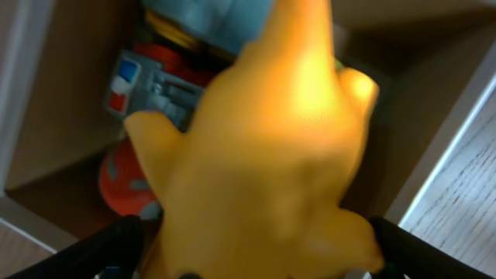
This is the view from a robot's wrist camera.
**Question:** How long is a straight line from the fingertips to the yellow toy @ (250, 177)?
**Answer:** 0.029 m

